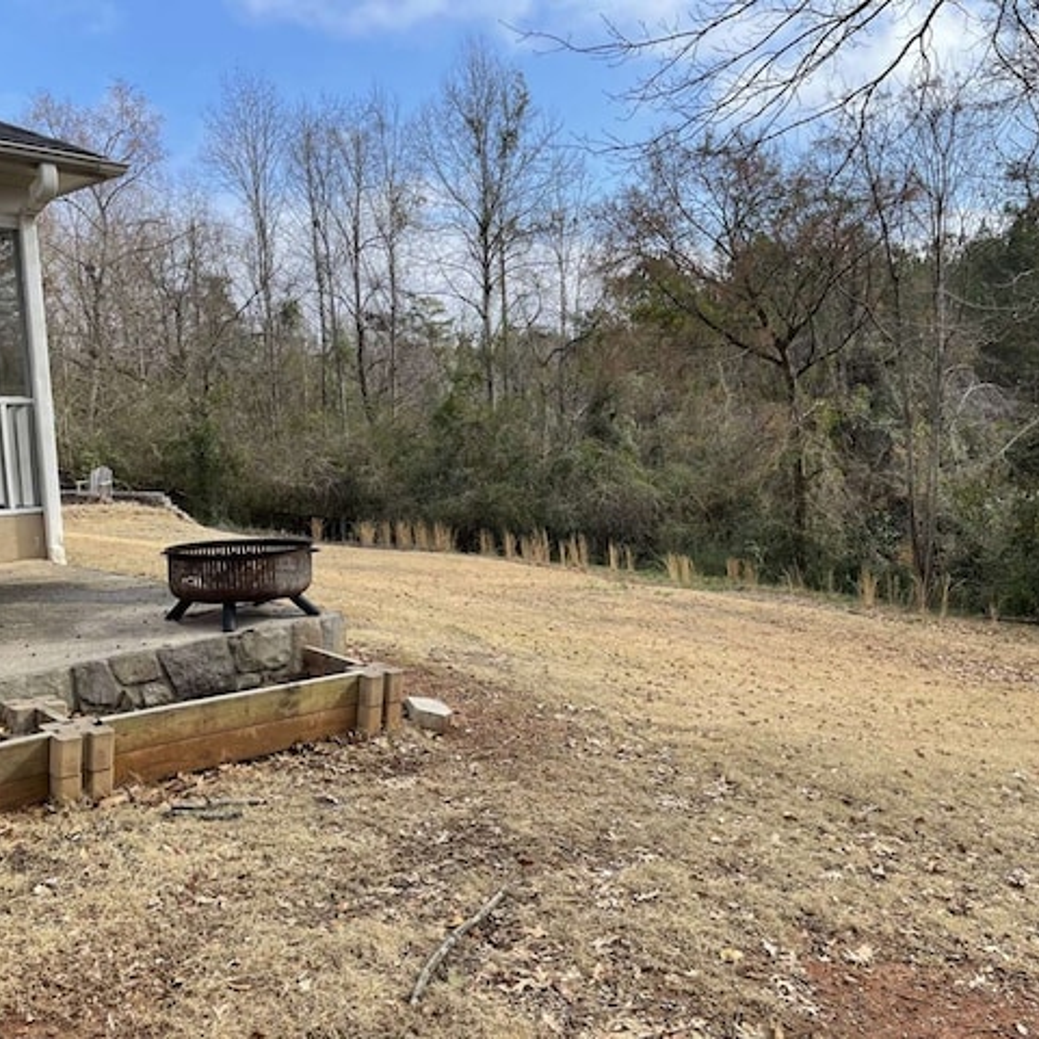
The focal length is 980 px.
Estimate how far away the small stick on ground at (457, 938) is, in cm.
280.7
